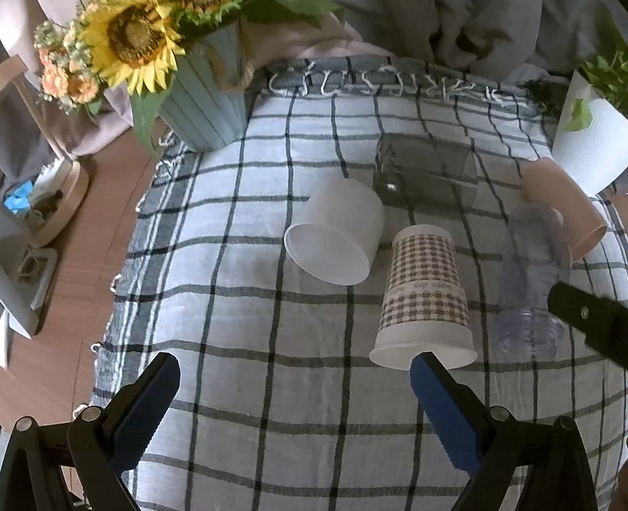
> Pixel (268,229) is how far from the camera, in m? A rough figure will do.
I'd estimate 0.27 m.
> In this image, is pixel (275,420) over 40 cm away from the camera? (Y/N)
N
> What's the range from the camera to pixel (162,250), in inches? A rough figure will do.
Close to 11 in.
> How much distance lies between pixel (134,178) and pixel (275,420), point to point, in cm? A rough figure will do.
Straight line: 38 cm.
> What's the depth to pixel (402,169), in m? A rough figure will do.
About 0.23 m from the camera.
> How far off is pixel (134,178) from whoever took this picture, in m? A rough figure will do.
Looks like 0.35 m.
